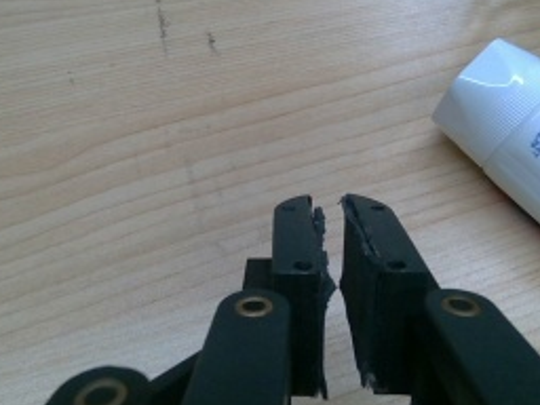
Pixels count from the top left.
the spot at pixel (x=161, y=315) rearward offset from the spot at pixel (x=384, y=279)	7.3 centimeters
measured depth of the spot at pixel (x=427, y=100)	18.7 centimeters
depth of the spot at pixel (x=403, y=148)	17.5 centimeters
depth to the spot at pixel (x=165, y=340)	14.4 centimeters
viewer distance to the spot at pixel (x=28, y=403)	13.7 centimeters
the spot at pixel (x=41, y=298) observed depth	15.3 centimeters
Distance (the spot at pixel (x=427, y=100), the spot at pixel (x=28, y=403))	17.8 centimeters
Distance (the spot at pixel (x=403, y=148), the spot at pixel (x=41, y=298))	14.0 centimeters
